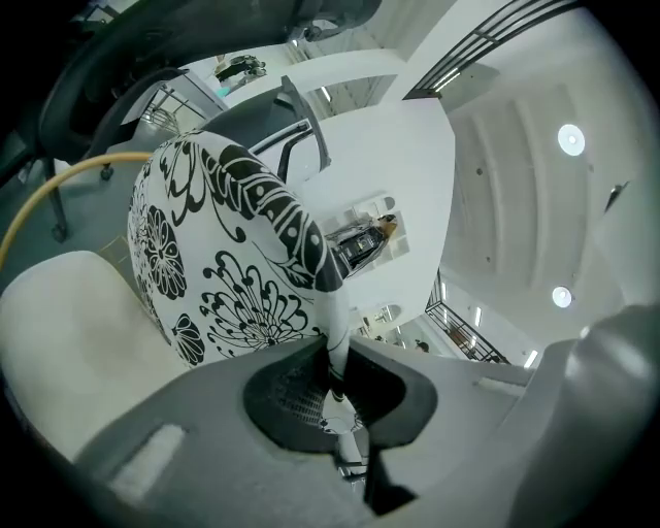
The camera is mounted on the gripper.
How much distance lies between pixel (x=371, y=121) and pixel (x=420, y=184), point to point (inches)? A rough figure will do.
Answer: Roughly 47 in
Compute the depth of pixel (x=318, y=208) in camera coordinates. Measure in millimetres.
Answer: Roughly 2073 mm
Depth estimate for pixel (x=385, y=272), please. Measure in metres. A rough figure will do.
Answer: Roughly 2.43 m
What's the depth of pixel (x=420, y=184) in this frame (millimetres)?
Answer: Roughly 2101 mm
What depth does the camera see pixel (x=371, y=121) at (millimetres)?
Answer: Roughly 1788 mm
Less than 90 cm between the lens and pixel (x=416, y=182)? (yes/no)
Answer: No
